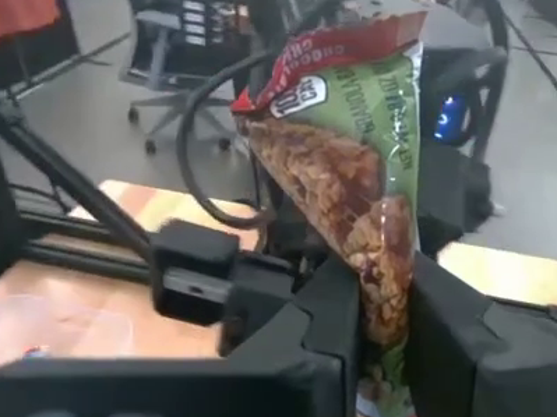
distance from camera to the granola bar seen at [346, 140]? -> 0.09 metres
Estimate how far from the lens the surface at [490, 236] is. -> 2.02 metres
Estimate the real-world distance between the granola bar seen at [346, 140] and the surface at [268, 413]. -> 0.07 metres
Kindly provide the distance between the surface at [529, 0] and the surface at [76, 76]. -> 4.18 metres
What's the distance from my viewpoint to the surface at [13, 77]? -> 2.92 metres
Estimate depth: the surface at [76, 76]. -> 3.19 metres
Nearer to camera: the surface at [529, 0], or the surface at [352, 76]? -> The surface at [352, 76]
